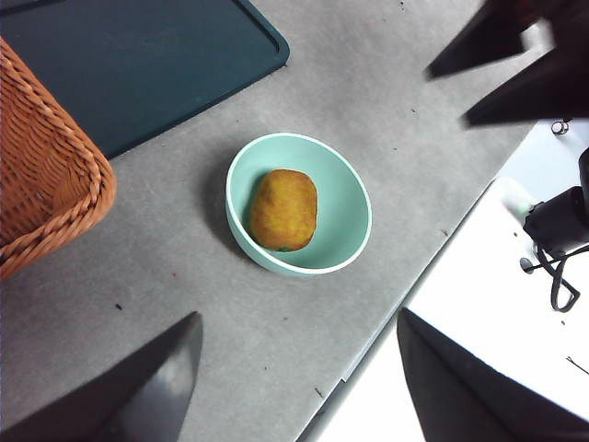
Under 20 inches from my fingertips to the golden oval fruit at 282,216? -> yes
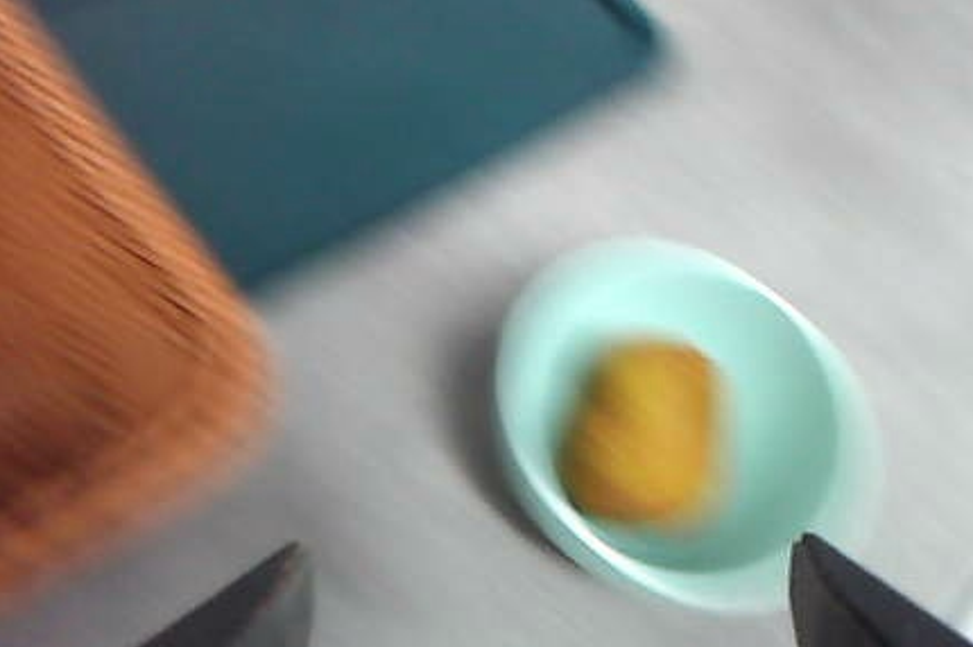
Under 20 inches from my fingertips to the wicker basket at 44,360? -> yes
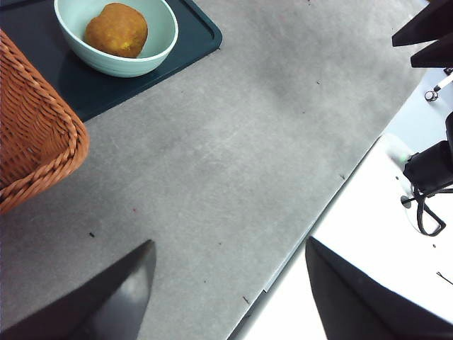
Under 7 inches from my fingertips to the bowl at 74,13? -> no
